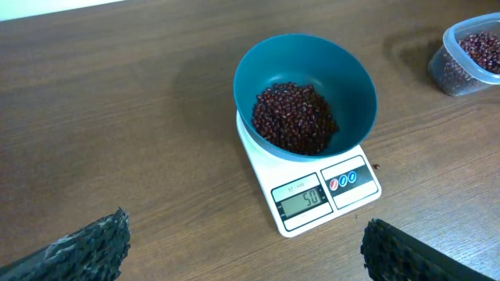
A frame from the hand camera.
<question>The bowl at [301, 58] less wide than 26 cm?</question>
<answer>yes</answer>
